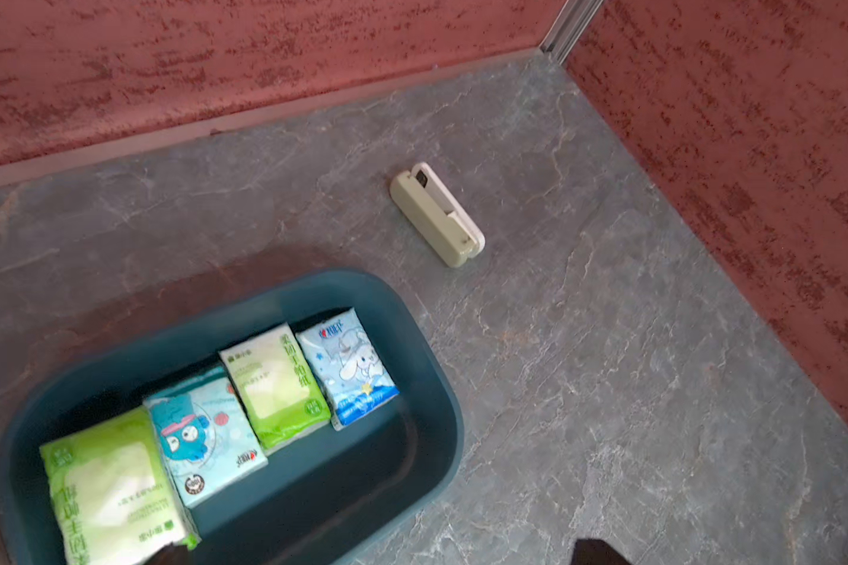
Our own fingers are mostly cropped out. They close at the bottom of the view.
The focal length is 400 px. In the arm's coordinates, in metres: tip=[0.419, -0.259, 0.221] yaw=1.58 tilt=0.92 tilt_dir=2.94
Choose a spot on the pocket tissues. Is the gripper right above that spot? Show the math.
Pocket tissues: pixel (273, 383)
Spot straight below the gripper: (303, 540)
Gap right in the image: about -0.030 m
Gap up in the image: about 0.092 m
Image right, in the arm's axes = (cos(yaw), sin(yaw)) = (cos(1.58), sin(1.58)) = (-0.009, 1.000)
Image up, in the arm's axes = (-sin(yaw), cos(yaw)) = (-1.000, -0.009)
Move = gap right * image right + gap up * image up = -0.030 * (-0.009, 1.000) + 0.092 * (-1.000, -0.009) = (-0.092, -0.031) m
Target = tip + move = (0.419, -0.259) + (-0.092, -0.031) = (0.327, -0.290) m
Distance to move = sqrt((-0.092)^2 + (-0.031)^2) = 0.097 m
Lined up (within 0.02 m)? 0.097 >= 0.02, so no
